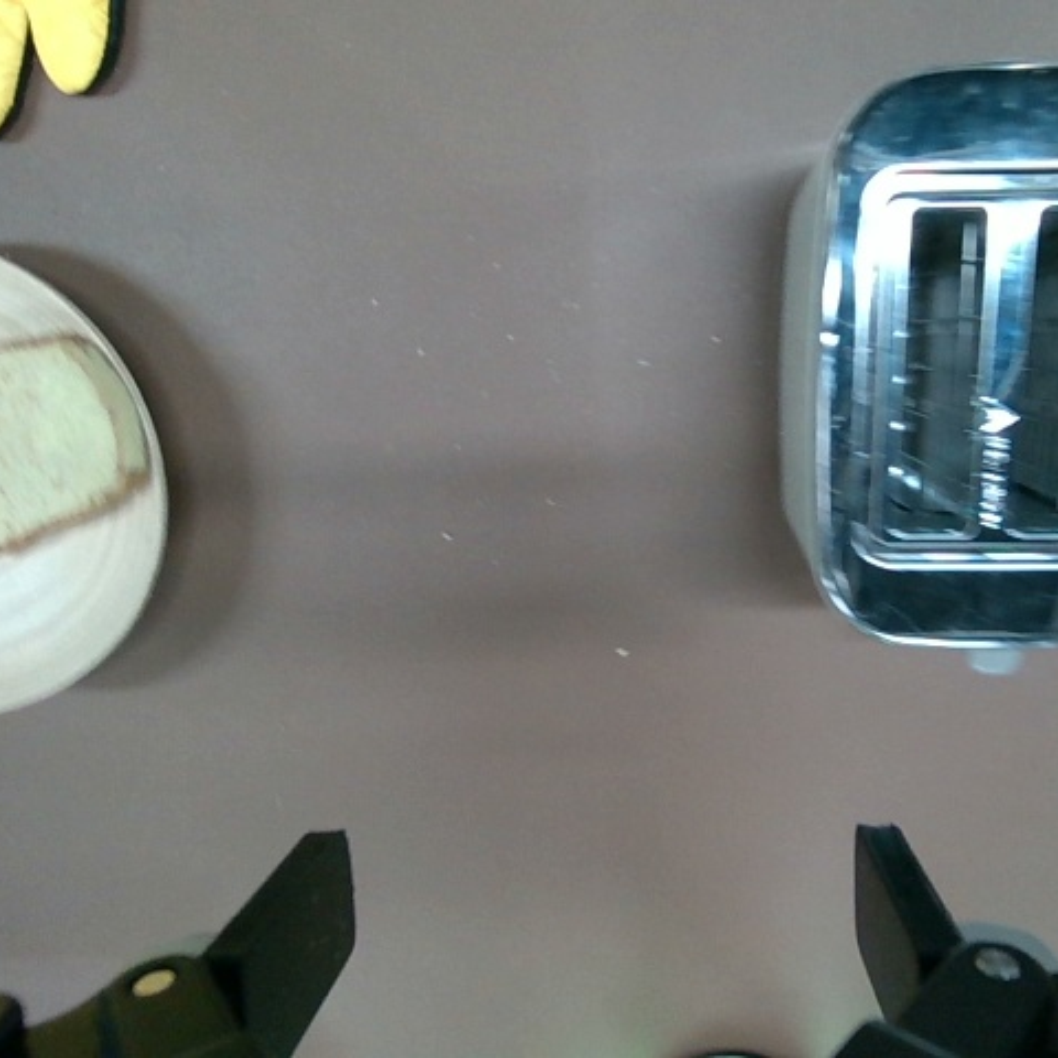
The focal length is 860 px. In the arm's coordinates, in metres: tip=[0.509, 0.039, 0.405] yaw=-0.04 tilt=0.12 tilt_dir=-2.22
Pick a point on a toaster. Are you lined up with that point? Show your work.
Toaster: pixel (997, 353)
Where the gripper would land: (678, 493)
Gap right in the image ≈ 0.143 m
Gap up in the image ≈ 0.090 m
Image right, in the arm's axes = (cos(yaw), sin(yaw)) = (cos(-0.04), sin(-0.04)) = (0.999, -0.040)
Image up, in the arm's axes = (-sin(yaw), cos(yaw)) = (0.040, 0.999)
Move = gap right × image right + gap up × image up = 0.143 × (0.999, -0.040) + 0.090 × (0.040, 0.999) = (0.146, 0.084) m
Target = tip + move = (0.509, 0.039) + (0.146, 0.084) = (0.655, 0.123) m
Distance to move = √(0.146² + 0.084²) = 0.168 m
Lined up (within 0.02 m)? 0.168 ≥ 0.02, so no
